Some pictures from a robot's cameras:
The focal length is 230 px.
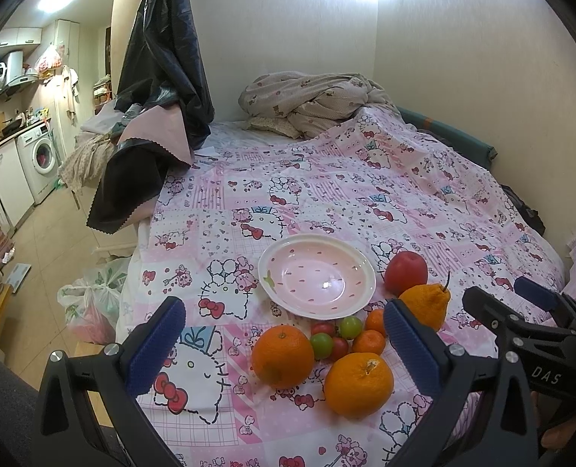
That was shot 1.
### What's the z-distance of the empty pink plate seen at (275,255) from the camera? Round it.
42cm

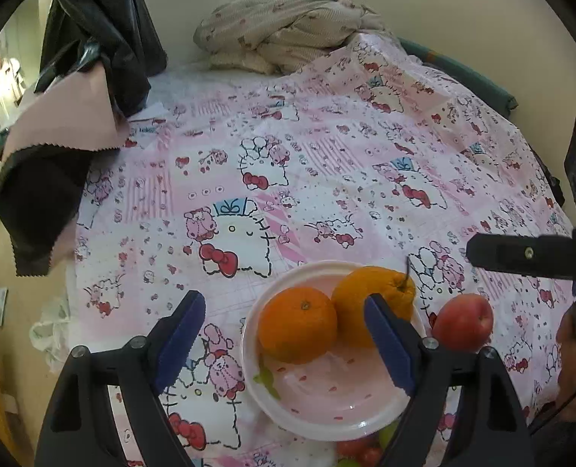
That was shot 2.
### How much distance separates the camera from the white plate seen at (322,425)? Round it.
16cm

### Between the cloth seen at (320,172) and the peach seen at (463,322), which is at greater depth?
the cloth

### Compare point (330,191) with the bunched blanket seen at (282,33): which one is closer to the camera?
point (330,191)

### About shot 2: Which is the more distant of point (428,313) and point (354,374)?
point (428,313)

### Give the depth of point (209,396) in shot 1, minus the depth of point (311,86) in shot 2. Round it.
-41cm

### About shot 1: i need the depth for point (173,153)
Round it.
51cm

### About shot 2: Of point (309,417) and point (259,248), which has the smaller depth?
point (309,417)

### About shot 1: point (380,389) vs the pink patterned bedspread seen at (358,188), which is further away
the pink patterned bedspread seen at (358,188)

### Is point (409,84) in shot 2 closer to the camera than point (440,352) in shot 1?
no

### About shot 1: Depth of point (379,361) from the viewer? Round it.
22cm

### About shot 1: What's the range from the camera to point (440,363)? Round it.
6cm

